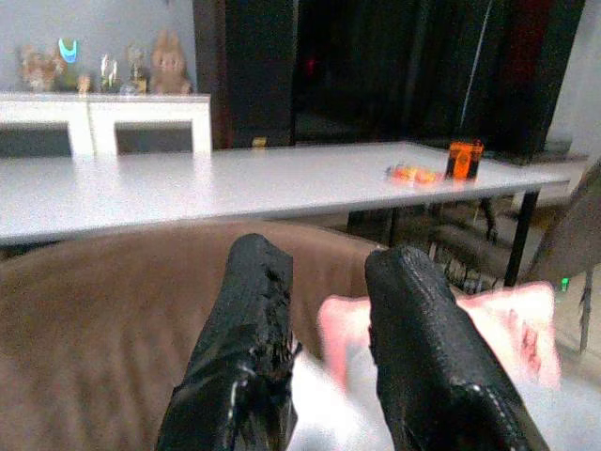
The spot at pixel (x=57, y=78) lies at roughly 1253 millimeters from the camera.
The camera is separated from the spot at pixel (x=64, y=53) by 1278 millimeters.
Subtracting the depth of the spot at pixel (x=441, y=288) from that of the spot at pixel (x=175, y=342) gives 408 millimeters.
